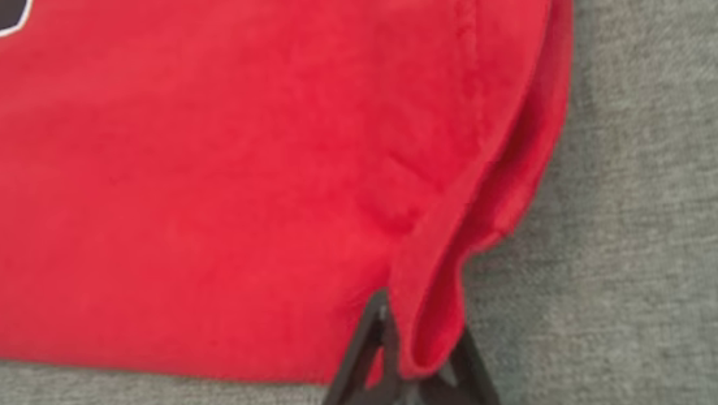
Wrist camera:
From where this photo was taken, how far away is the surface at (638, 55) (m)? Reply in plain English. The surface at (638, 55) sits about 0.105 meters away.
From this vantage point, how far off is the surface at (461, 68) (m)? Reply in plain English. Estimated at 0.112 meters.
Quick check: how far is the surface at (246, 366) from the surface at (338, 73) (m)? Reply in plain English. My estimate is 0.057 meters.
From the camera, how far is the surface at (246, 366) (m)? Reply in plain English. Roughly 0.112 meters.
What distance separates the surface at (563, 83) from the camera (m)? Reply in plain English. Roughly 0.105 meters from the viewpoint.
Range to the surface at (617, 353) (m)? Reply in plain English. Around 0.091 meters.
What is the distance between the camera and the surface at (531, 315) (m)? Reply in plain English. 0.098 meters or so.
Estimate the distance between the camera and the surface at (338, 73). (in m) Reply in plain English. Close to 0.124 meters.
